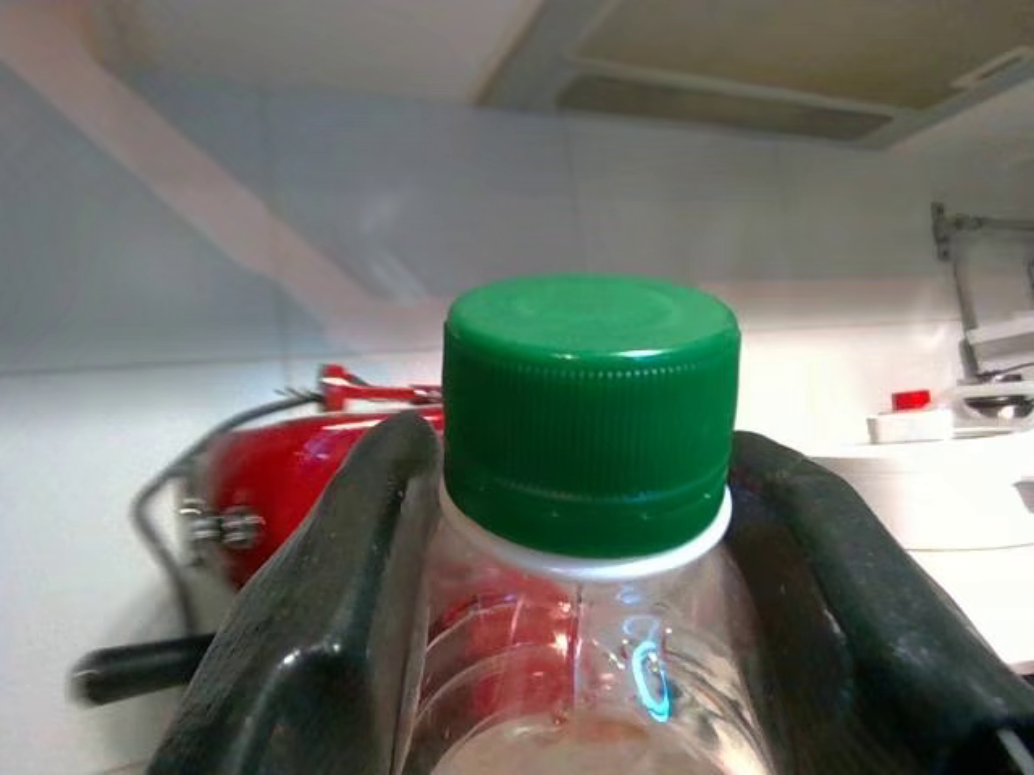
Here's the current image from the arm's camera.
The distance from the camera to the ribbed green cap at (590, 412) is 5.9 centimeters.
